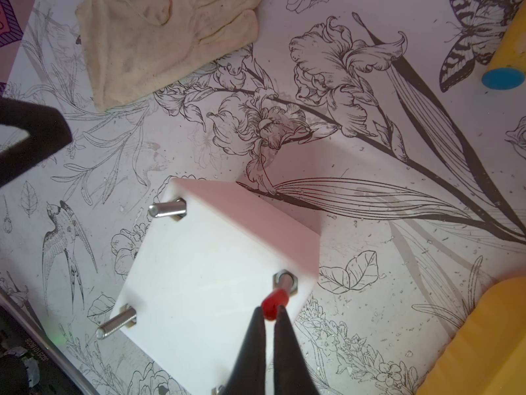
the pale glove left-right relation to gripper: left
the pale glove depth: 26.6 cm
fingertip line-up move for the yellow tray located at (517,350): 15.3 cm right; 5.3 cm down
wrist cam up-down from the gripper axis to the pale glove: 12.1 cm up
